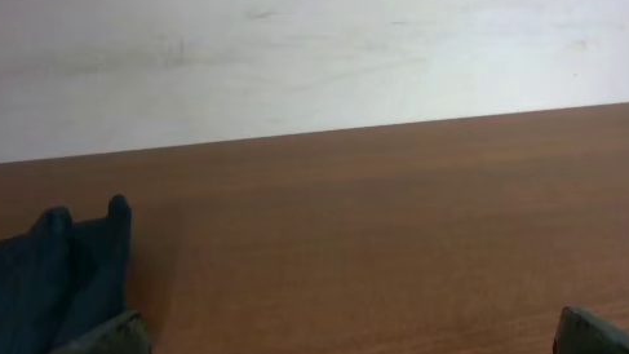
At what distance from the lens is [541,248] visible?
352 mm

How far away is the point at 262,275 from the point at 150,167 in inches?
11.46

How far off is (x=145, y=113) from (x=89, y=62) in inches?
3.52

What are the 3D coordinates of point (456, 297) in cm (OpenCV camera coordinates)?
(11.1, 9.4, 31.7)

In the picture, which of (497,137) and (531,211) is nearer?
(531,211)

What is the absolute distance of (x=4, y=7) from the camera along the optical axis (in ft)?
1.786

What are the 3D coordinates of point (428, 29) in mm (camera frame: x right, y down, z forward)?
(155, -201, 560)

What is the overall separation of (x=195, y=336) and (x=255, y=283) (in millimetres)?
63

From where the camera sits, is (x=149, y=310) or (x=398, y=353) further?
(x=149, y=310)

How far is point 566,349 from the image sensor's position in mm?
85

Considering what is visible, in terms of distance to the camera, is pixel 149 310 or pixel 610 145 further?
pixel 610 145

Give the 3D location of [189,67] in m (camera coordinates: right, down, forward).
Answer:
(-0.166, -0.146, 0.582)

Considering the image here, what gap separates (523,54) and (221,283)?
0.512 meters

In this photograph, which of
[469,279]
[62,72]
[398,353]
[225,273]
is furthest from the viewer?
[62,72]

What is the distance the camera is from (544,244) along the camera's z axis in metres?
0.357

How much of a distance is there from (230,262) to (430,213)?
7.89 inches

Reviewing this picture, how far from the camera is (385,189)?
0.469 metres

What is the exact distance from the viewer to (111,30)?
558 mm

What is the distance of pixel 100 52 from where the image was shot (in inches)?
22.45

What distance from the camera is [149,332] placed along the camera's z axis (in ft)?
1.071

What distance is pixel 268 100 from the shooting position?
23.83 inches

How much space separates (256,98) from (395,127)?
0.676 ft

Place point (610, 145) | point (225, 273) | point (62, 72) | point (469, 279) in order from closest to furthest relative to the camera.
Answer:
point (469, 279), point (225, 273), point (610, 145), point (62, 72)
